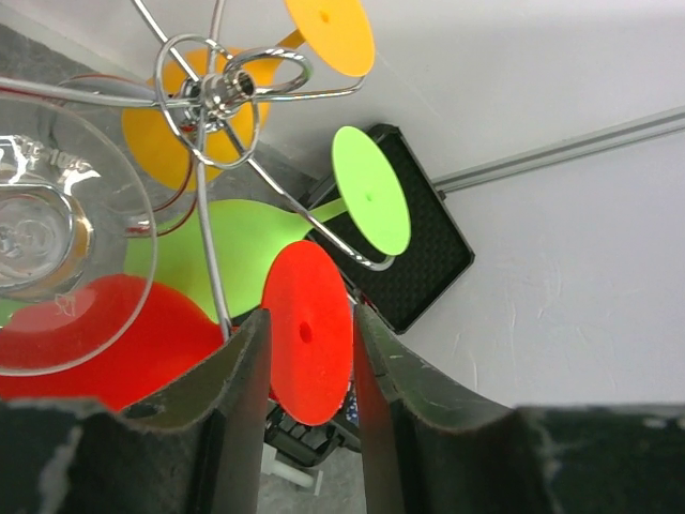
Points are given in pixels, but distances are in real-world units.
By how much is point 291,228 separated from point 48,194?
0.165 meters

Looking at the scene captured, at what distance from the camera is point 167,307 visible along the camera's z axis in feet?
0.718

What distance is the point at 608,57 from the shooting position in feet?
1.941

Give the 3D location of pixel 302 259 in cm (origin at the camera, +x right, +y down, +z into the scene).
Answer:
(-1.7, 0.1, 19.6)

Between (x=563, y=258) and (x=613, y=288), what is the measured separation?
88 mm

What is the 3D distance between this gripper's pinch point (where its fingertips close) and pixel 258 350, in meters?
0.039

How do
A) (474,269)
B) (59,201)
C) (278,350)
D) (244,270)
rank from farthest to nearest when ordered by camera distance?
(474,269), (244,270), (278,350), (59,201)

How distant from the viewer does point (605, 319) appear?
73.8 centimetres

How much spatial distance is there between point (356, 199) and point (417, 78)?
43.3 centimetres

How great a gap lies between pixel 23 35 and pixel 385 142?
455 mm

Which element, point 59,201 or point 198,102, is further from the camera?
point 198,102

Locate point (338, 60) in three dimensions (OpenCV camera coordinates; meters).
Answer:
(-0.002, -0.106, 0.248)

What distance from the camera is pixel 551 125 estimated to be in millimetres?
745

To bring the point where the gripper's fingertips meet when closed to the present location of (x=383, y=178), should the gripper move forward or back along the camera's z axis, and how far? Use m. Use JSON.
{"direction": "forward", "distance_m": 0.128}

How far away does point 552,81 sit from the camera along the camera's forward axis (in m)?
0.634

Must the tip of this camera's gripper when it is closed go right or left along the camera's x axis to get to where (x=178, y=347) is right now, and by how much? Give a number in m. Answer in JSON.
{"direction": "left", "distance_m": 0.066}

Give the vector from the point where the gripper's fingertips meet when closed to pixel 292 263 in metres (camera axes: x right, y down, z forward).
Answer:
(-0.012, -0.016, 0.040)

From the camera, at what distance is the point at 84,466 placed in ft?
0.114

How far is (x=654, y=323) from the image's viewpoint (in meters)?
0.701

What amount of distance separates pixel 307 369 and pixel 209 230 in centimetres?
6.6

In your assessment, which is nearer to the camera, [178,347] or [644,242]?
[178,347]

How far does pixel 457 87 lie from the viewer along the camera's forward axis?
0.635 meters

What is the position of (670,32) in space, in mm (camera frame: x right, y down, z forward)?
(383, -262, 555)

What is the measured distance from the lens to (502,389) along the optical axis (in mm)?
804

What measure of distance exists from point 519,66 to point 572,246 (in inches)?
13.06

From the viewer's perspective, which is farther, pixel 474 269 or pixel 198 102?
pixel 474 269

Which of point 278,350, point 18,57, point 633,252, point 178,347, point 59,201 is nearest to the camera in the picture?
point 59,201
